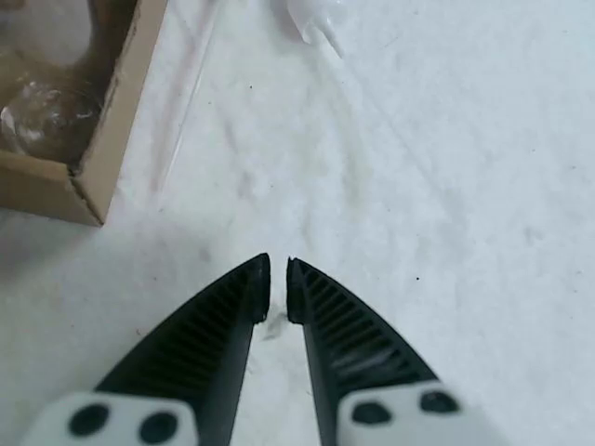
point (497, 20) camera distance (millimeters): 286
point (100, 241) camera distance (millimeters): 178
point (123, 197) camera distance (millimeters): 186
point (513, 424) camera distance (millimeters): 210
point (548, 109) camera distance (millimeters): 278
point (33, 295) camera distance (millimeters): 166
